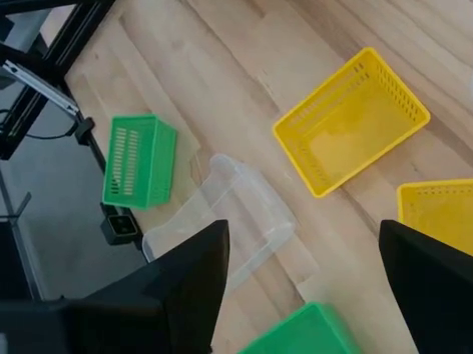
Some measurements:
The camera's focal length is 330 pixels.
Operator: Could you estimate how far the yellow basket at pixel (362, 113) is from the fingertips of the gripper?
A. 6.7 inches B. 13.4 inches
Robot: B
